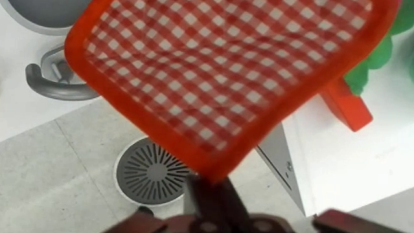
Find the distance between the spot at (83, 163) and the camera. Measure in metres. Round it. It's roughly 1.24 m from the lens.
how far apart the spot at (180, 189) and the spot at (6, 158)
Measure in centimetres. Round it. It's about 48 cm.
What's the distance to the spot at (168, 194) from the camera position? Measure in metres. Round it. Somewhere near 1.30 m.
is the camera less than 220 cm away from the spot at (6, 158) yes
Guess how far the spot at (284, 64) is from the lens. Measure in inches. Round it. I'd estimate 6 in.
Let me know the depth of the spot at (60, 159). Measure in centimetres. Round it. Roughly 122 cm.
